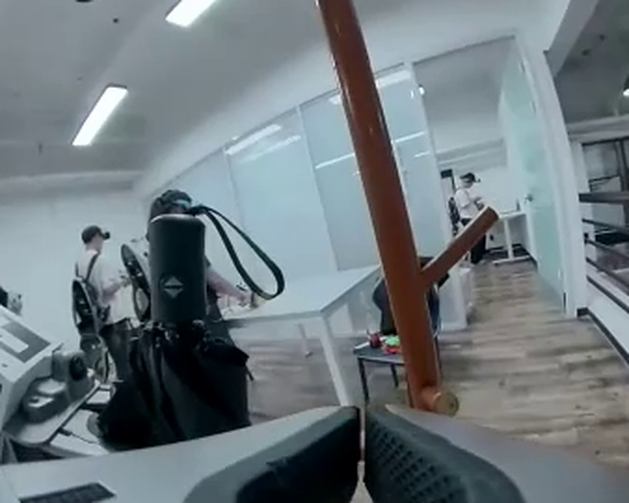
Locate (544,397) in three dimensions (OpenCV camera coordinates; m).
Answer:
(1.237, 0.808, 1.106)

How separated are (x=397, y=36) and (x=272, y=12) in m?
1.324

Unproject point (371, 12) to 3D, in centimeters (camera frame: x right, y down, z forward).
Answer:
(43.1, -221.8, 213.7)

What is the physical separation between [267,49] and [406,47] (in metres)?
1.544

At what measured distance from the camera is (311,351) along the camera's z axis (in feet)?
9.376

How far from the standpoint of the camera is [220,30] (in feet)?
8.600

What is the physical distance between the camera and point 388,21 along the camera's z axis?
6.870ft

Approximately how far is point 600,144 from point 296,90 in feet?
16.969

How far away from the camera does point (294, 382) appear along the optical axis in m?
2.312

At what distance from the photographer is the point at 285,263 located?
316.3 cm

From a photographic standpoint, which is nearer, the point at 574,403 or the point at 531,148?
the point at 574,403

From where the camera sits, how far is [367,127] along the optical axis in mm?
220

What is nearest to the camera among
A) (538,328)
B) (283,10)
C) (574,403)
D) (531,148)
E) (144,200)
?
(574,403)

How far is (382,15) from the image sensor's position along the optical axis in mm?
2100

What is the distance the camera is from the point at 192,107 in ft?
11.653

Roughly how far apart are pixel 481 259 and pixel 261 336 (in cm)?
372.2

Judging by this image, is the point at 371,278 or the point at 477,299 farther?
the point at 477,299

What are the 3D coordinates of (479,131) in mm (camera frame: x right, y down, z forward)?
(2621, -2030, 3926)

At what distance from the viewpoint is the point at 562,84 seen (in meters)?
2.941

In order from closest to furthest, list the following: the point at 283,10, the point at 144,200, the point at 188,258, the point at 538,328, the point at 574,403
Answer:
the point at 188,258, the point at 574,403, the point at 538,328, the point at 283,10, the point at 144,200

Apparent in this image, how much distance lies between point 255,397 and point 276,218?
5.959 ft

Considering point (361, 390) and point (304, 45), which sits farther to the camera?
point (304, 45)

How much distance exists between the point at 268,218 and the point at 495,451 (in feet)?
10.443
